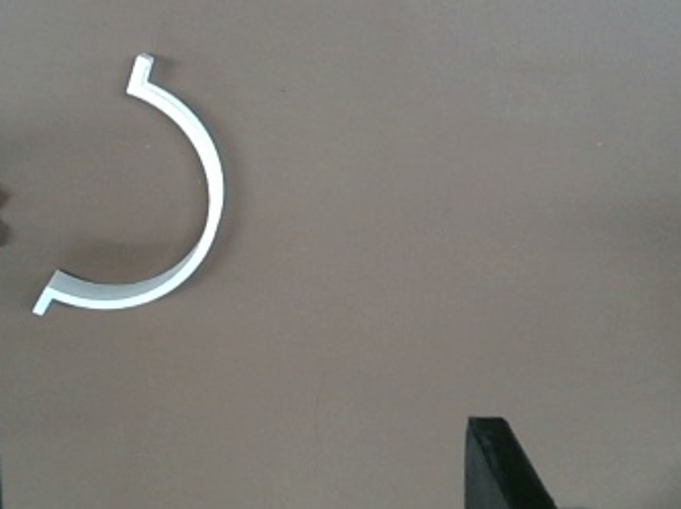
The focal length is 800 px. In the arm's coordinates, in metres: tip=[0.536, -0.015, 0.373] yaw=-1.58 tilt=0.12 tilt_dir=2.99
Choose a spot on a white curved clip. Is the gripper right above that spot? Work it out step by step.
White curved clip: at (78, 293)
Going straight down, the gripper lands at: (279, 117)
Offset right in the image ≈ -0.141 m
Offset up in the image ≈ -0.116 m
Image right, in the arm's axes = (cos(yaw), sin(yaw)) = (cos(-1.58), sin(-1.58)) = (-0.009, -1.000)
Image up, in the arm's axes = (-sin(yaw), cos(yaw)) = (1.000, -0.009)
Move = offset right * image right + offset up * image up = -0.141 * (-0.009, -1.000) + (-0.116) * (1.000, -0.009) = (-0.115, 0.142) m
Goal = tip + move = (0.536, -0.015) + (-0.115, 0.142) = (0.421, 0.127) m
Length of the move = sqrt((-0.115)^2 + 0.142^2) = 0.183 m
Lined up (within 0.02 m)? 0.183 >= 0.02, so no
